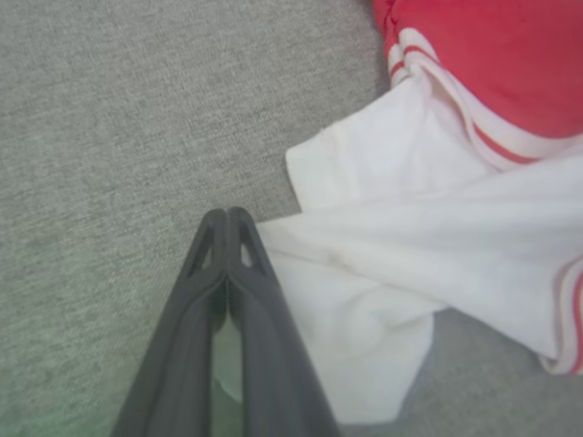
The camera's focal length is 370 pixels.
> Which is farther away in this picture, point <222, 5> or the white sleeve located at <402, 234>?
Point <222, 5>, by depth.
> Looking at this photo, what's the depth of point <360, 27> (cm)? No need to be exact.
That's 13 cm.
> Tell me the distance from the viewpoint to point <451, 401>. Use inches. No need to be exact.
4 in from the camera.
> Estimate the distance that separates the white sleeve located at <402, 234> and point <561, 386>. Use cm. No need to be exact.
I'd say 6 cm.
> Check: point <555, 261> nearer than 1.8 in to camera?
No
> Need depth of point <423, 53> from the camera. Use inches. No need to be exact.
Estimated at 5 in.
